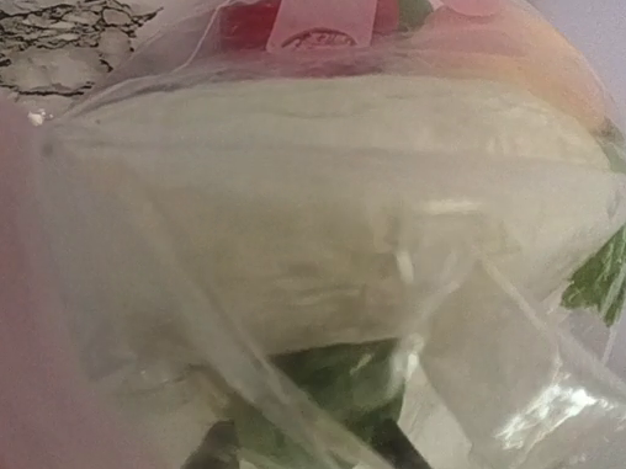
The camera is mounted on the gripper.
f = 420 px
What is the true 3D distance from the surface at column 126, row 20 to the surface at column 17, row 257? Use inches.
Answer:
~4.1 inches
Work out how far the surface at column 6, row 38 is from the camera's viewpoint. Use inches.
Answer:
~4.3 inches
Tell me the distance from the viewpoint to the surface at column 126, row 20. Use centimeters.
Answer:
~14.3 centimeters
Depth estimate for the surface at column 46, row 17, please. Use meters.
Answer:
~0.119 meters
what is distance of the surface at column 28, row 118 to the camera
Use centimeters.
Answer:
~11.6 centimeters
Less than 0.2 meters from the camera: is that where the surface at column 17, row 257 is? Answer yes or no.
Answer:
Yes
